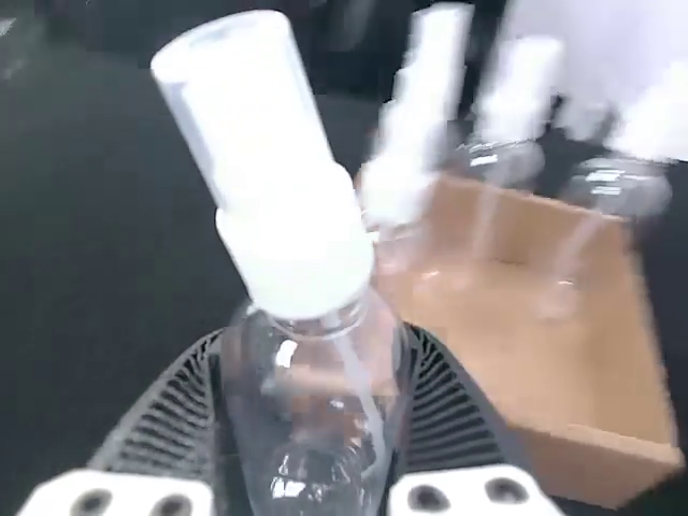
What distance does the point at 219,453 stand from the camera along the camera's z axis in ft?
0.296

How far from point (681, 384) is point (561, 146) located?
0.650 feet

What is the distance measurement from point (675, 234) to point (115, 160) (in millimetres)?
364

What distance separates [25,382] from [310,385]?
0.625ft

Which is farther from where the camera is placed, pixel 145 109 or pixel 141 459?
pixel 145 109

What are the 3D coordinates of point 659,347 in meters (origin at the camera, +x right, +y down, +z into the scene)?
(0.170, 0.050, 0.259)

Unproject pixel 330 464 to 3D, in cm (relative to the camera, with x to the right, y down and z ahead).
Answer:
(-0.2, 4.6, 10.7)

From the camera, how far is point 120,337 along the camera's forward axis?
242 mm

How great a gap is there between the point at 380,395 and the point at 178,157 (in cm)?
26.9

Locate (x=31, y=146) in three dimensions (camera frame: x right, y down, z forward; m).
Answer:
(-0.204, -0.071, 0.328)

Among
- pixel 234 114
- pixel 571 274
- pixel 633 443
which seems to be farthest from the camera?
pixel 571 274

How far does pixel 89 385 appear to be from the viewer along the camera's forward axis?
0.226 metres

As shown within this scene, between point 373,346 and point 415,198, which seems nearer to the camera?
point 373,346

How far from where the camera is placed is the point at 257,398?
0.333ft

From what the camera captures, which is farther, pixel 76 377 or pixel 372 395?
pixel 76 377

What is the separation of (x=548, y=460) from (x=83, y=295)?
233 millimetres

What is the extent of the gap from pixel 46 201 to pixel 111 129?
73 mm

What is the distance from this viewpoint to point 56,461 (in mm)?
205

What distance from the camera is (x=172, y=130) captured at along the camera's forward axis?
344 millimetres

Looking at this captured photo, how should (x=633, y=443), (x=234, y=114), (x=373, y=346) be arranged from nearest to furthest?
(x=234, y=114) < (x=373, y=346) < (x=633, y=443)

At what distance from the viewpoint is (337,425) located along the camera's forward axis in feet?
0.339

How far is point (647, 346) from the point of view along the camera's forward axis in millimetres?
224

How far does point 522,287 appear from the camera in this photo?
28.1cm
